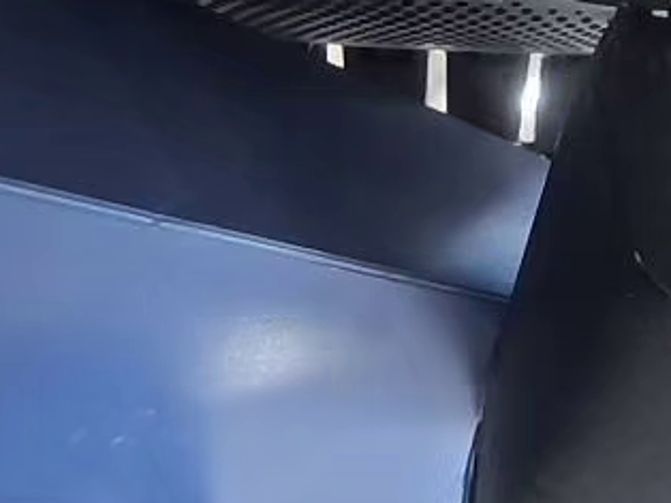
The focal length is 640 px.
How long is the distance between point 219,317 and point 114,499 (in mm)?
48

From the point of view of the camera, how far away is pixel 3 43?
0.299 feet

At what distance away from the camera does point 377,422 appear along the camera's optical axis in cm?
9.8

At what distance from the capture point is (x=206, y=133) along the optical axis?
0.09 m

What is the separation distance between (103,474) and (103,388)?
0.85 inches

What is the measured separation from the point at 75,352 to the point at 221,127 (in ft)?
0.11

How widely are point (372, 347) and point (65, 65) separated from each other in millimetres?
53

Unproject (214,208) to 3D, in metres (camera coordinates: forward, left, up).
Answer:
(0.081, 0.014, 0.005)

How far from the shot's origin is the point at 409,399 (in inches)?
3.64

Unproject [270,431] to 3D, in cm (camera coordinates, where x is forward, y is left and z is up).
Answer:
(10.2, 0.9, -2.7)

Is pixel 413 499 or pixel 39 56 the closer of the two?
pixel 39 56

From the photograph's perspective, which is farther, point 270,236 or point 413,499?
point 413,499

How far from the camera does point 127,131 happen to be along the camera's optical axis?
8.6 cm

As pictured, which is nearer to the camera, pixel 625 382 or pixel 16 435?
pixel 625 382

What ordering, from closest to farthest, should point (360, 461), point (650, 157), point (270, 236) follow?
point (650, 157)
point (270, 236)
point (360, 461)

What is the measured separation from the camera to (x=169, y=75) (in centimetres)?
9.4

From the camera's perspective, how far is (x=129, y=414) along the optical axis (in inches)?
3.97

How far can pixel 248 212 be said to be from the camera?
0.270 feet

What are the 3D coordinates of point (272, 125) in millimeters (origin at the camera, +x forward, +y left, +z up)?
(95, 8, 18)

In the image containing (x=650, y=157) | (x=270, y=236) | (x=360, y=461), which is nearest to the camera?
(x=650, y=157)

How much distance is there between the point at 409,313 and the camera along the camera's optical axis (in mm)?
83

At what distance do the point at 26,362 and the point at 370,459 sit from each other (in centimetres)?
4.9
